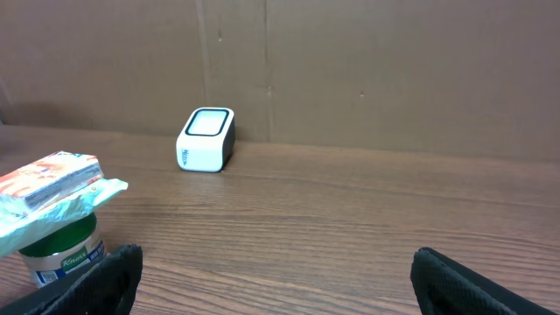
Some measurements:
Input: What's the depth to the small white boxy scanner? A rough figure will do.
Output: 52 cm
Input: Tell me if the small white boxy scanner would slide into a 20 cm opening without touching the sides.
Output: yes
